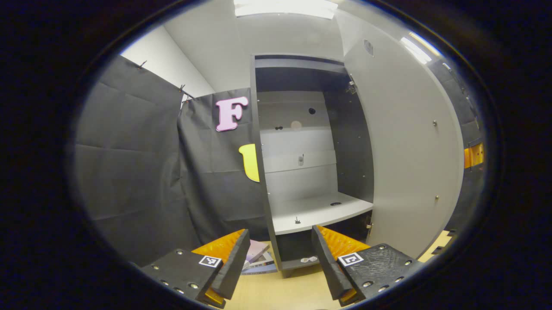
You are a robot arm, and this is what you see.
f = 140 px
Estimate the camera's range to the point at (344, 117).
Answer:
56.0 cm.
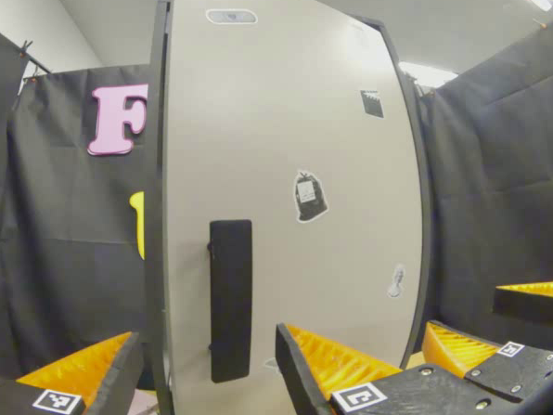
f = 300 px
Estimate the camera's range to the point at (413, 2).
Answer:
187.3 cm.
